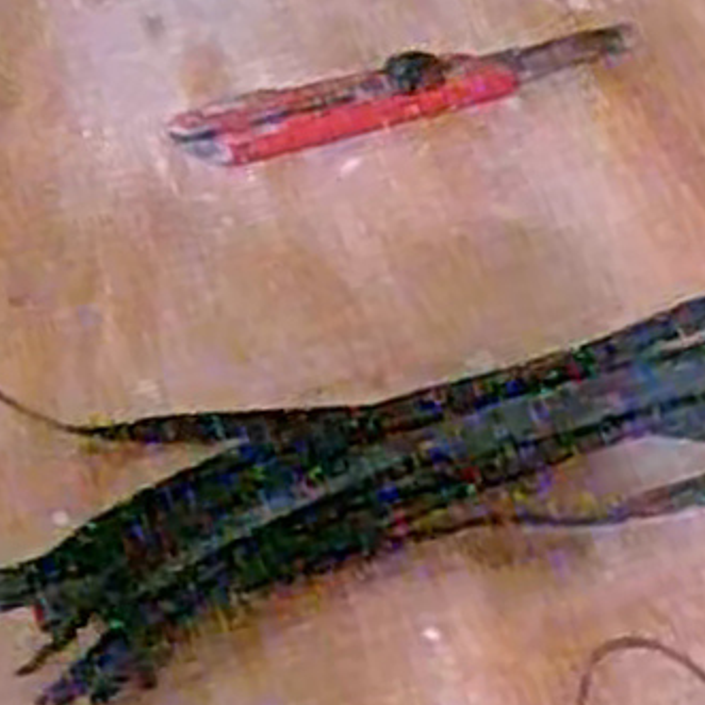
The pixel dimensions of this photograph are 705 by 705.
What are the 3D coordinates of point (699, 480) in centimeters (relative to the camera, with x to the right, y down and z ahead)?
(10.8, 3.9, 52.2)

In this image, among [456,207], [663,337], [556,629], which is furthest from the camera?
[456,207]

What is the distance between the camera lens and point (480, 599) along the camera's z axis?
487mm

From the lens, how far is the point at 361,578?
1.579 feet

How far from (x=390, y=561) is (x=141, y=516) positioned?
74 mm

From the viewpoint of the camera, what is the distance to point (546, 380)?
524 millimetres

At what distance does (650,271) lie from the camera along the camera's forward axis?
0.595 m

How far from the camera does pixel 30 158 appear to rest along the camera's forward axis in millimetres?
598

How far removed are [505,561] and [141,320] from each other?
0.144 meters

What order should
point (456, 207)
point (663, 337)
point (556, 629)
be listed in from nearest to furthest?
1. point (556, 629)
2. point (663, 337)
3. point (456, 207)

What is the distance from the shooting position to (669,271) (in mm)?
596

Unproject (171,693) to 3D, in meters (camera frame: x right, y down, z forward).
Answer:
(-0.048, 0.090, 0.451)

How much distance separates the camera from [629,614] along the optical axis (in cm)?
49.1

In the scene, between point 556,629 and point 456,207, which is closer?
point 556,629

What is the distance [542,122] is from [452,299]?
0.326ft

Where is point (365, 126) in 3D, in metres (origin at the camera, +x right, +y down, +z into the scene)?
(0.005, -0.085, 0.620)

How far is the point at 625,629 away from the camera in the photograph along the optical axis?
19.20 inches

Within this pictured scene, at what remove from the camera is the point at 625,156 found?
0.624 metres

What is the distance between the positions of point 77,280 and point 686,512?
21.2 cm

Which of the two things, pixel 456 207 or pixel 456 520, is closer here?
pixel 456 520

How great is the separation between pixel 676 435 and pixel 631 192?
123 mm

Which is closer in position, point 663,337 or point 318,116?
point 663,337

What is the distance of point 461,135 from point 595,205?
57 mm
